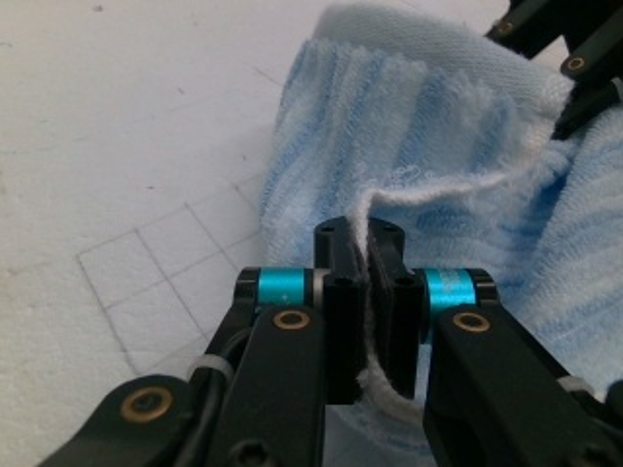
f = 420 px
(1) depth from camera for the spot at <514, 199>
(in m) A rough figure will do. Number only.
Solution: 0.13
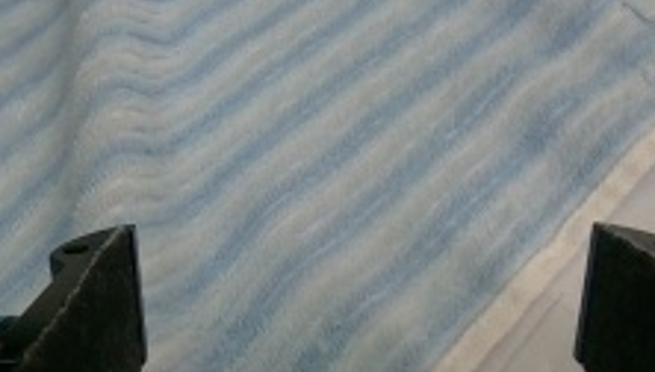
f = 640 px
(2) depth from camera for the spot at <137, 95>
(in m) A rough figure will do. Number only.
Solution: 0.20
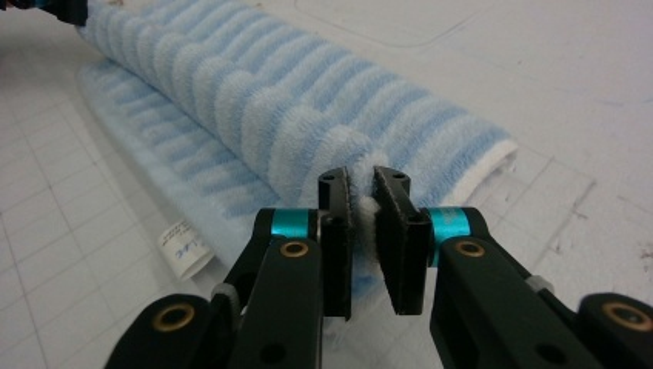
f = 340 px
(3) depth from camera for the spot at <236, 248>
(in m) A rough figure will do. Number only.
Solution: 0.12
